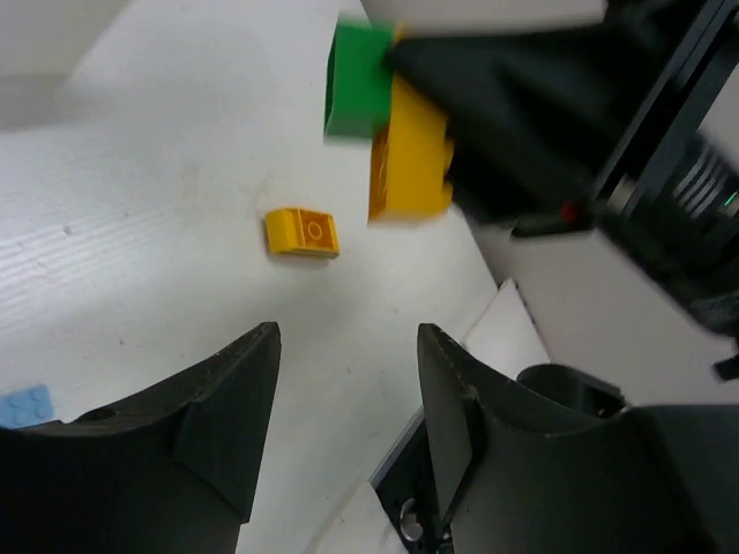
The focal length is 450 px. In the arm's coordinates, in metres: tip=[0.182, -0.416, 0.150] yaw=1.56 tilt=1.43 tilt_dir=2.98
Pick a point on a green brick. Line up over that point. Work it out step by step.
Green brick: at (358, 77)
Going straight down, the gripper lands at: (162, 401)
Gap right in the image ≈ -0.023 m (measured parallel to the ground, though from here the point appears right of the landing spot)
Gap up in the image ≈ 0.081 m
Image right, in the arm's axes = (cos(yaw), sin(yaw)) = (cos(1.56), sin(1.56)) = (0.011, 1.000)
Image up, in the arm's axes = (-sin(yaw), cos(yaw)) = (-1.000, 0.011)
Move = gap right × image right + gap up × image up = -0.023 × (0.011, 1.000) + 0.081 × (-1.000, 0.011) = (-0.081, -0.022) m
Target = tip + move = (0.182, -0.416) + (-0.081, -0.022) = (0.101, -0.438) m
Distance to move = √((-0.081)² + (-0.022)²) = 0.084 m
Lined up before the move (within 0.02 m)? 0.084 ≥ 0.02, so no
